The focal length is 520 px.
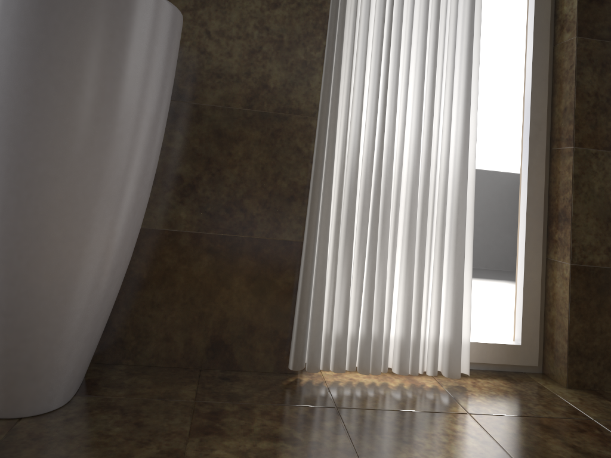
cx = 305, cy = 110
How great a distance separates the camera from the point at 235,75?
58.9 inches

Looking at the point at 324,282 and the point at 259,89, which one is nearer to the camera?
the point at 324,282

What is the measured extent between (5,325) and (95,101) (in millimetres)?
464

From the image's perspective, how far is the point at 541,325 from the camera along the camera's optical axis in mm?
1652

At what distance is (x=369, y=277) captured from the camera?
142 centimetres

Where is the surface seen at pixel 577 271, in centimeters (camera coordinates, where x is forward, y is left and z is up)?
(156, -82, -49)

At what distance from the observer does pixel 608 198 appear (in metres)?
1.61

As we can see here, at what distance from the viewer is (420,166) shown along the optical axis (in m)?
1.52

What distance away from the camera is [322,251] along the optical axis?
1405 mm

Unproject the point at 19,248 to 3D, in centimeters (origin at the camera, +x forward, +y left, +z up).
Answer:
(99, 55, -27)

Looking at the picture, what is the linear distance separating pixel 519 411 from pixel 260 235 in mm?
801

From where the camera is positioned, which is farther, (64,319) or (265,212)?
(265,212)

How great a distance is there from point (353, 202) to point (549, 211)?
2.35ft

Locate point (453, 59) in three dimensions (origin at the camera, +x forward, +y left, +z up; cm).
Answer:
(155, -44, 15)

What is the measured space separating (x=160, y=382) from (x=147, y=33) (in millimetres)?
852

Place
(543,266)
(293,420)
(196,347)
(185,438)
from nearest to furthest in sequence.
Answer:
(185,438)
(293,420)
(196,347)
(543,266)

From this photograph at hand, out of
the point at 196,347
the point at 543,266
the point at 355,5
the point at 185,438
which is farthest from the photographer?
the point at 543,266

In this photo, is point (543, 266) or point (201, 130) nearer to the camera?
point (201, 130)

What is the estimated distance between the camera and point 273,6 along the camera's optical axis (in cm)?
153

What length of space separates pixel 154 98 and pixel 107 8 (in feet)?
0.71

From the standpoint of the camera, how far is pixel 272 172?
4.84 ft

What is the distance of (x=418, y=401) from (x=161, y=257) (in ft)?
2.52

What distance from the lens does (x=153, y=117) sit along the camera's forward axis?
3.79 ft
